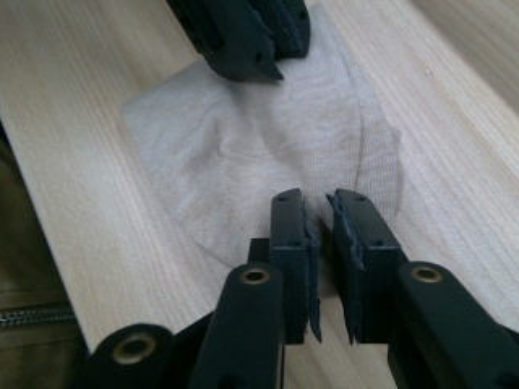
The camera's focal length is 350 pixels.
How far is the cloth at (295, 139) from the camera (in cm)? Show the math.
True size ≈ 7.2 cm
Edge pixels: (161, 202), (376, 103)
Apparent size = √((376 − 161)² + (202 − 103)²) = 237 px
Distance from the camera = focal length × true size / apparent size = 350 × 7.2 / 237 = 10.6 cm
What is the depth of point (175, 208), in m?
0.107
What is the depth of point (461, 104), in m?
0.137
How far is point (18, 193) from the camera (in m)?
0.186
